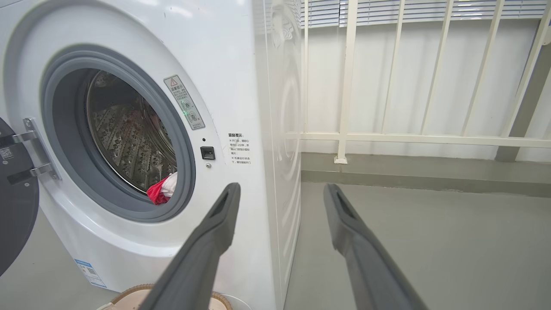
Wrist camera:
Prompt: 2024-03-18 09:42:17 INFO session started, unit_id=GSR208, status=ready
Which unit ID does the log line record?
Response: GSR208

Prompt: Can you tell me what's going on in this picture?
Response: A two-fingered gripper is in front of an open white front-loading washing machine with some red and white fabric inside, next to a pale railing on a grey floor.

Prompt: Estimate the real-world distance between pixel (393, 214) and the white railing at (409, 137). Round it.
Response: About 41 centimeters

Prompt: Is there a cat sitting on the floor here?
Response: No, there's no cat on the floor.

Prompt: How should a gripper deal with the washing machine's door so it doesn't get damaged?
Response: Swing it gently on its hinge and don't force it or push down on it.

